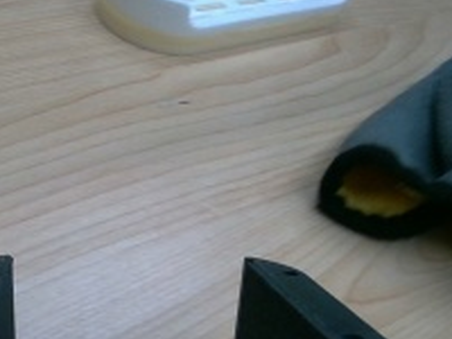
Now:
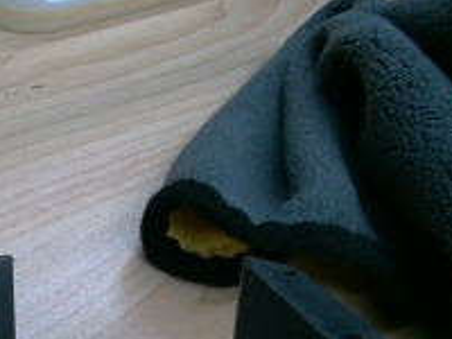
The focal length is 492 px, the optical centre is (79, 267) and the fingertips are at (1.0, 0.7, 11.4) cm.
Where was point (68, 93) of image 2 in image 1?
[211, 111]
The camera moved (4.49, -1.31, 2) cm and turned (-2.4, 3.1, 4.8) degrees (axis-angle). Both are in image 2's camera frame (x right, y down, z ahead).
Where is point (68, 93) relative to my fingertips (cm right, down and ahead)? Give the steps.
Match in image 1: (211, 111)
Lens distortion: small
Without the rotation = (211, 111) rotated by (2.4, -3.1, -4.8) degrees = (170, 81)
Disparity in x = 170 − 68 = 102 px
Pixels from centre = 170 − 79 = 91 px
Depth = (focal length × move right − pixels from centre × move ahead) / disparity = (492 × 4.49 − 91 × 2) / 102 = (2209.08 − 182) / 102 = 2027.08 / 102 = 19.9 cm
Right of the camera = (x − centre x) × depth / focal length = (68 − 79) × 19.9 / 492 = -0.4 cm
Down from the camera = (y − centre y) × depth / focal length = (93 − 267) × 19.9 / 492 = -7.0 cm
From the fingertips = (right, down, depth) − fingertips = (-0.4, -7.0, 19.9) − (1.0, 0.7, 11.4) = (-1.4, -7.7, 8.5) cm
If I closed now, would that point be between the fingertips? no
